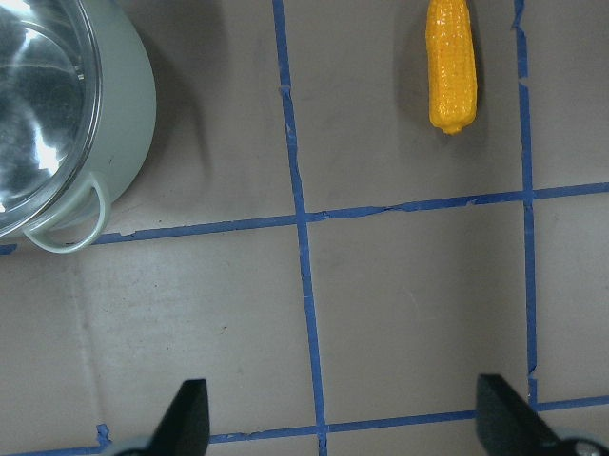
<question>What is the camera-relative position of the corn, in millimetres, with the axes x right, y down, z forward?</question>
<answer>(130, -125, 399)</answer>
